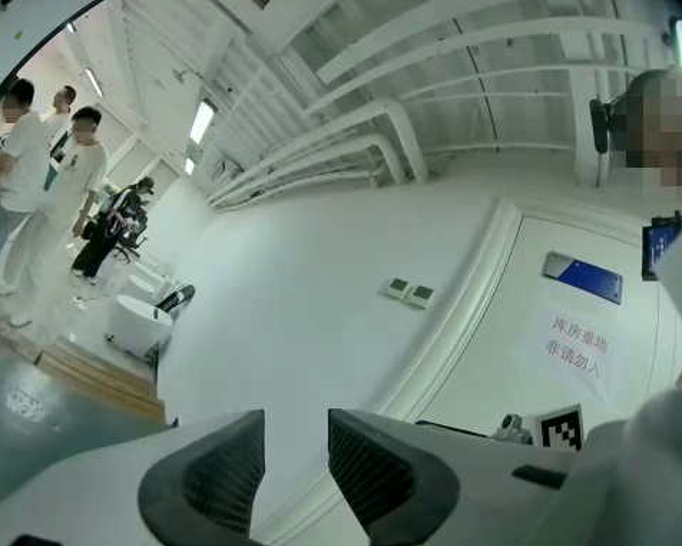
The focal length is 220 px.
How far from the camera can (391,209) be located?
4.244 ft

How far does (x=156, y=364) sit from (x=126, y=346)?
0.399m

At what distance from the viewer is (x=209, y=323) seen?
5.264 feet

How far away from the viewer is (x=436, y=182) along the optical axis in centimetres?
125.0

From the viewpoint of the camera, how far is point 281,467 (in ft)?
1.897

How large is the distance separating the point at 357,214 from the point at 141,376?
242.8 cm

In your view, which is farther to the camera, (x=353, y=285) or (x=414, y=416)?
(x=353, y=285)

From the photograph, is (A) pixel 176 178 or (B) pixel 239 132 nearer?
(B) pixel 239 132

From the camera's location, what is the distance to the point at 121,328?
1.451 metres

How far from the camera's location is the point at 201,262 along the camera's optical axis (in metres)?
3.128

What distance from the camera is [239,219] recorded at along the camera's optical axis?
332.6cm

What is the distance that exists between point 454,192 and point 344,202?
31.58 inches

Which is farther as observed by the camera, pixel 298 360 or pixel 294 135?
pixel 294 135

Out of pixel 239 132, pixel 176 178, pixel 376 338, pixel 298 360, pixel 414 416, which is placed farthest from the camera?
pixel 176 178

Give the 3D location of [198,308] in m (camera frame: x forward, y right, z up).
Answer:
(1.964, -1.505, -0.351)

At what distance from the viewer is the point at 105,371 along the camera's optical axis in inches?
38.01

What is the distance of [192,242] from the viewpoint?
14.768ft

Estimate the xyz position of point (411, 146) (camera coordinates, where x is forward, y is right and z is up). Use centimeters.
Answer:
(116.6, 41.0, 70.5)

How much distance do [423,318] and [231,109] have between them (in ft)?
9.283

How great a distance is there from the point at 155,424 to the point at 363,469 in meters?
1.730

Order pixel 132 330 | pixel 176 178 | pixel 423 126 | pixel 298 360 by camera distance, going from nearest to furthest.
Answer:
1. pixel 298 360
2. pixel 423 126
3. pixel 132 330
4. pixel 176 178

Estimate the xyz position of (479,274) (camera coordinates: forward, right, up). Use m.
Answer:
(0.743, 0.494, 0.006)

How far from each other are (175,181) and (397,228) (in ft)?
18.144
